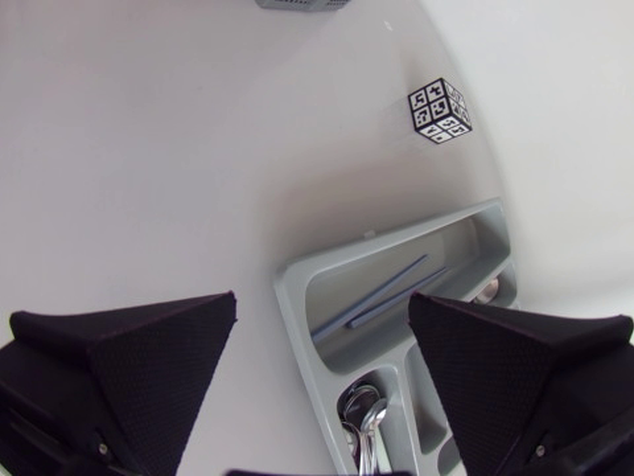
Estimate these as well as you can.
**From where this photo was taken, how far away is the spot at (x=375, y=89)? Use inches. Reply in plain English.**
12.9 inches or so.

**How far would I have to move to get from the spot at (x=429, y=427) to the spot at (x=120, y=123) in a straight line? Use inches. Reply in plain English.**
It's about 14.5 inches.

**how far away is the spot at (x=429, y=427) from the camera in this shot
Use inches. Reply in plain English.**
The camera is 9.5 inches from the spot at (x=429, y=427).

